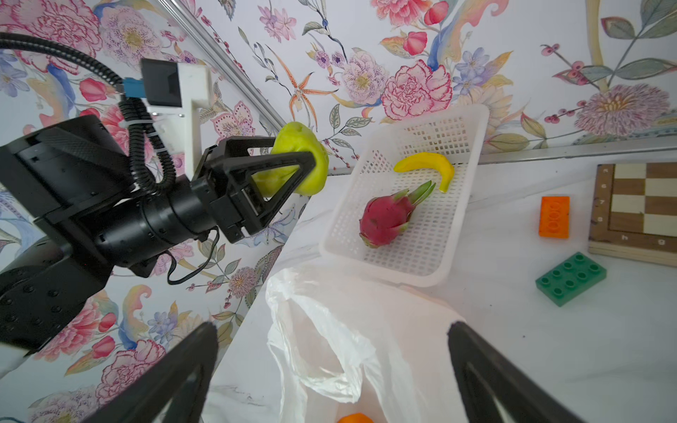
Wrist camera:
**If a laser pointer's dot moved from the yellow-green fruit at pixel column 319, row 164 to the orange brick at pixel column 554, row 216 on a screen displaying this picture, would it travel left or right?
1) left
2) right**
2

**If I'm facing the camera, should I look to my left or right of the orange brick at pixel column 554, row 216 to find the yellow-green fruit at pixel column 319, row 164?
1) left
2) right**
2

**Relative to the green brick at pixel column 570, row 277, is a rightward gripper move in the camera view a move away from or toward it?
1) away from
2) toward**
2

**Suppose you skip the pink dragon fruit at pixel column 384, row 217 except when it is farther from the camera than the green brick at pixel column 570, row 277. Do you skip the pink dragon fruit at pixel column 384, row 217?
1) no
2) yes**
1

